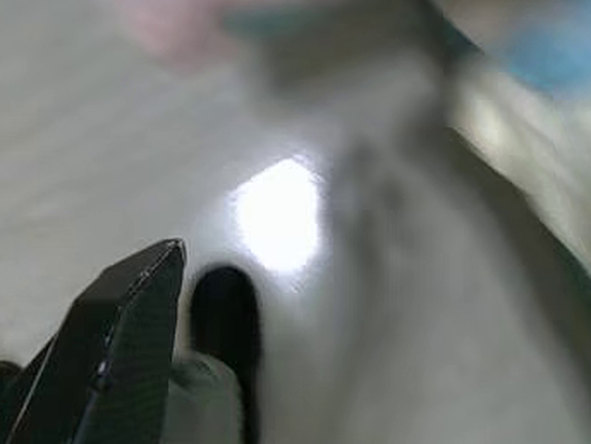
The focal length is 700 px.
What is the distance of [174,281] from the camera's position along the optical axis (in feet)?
0.358

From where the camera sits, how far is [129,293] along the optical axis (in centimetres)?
9.1

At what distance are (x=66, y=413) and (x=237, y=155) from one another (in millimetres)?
604

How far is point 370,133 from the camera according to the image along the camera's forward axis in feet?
2.214

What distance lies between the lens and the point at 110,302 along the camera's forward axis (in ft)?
0.294

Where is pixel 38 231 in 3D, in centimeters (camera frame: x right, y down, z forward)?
(-24.3, 0.8, 68.0)

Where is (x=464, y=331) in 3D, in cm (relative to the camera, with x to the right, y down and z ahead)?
(16.8, 10.7, 68.9)

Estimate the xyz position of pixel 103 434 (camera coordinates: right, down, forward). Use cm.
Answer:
(-2.1, 2.3, 8.0)

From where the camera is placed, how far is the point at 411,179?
679mm

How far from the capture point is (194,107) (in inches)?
26.29

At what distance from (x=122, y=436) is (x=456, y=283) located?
62.8 cm

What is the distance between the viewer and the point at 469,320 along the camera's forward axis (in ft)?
2.257

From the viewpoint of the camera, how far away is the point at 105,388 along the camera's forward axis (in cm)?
8.1

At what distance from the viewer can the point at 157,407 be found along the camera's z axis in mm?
98

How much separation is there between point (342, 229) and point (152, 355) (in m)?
0.588

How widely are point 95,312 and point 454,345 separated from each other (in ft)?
2.093
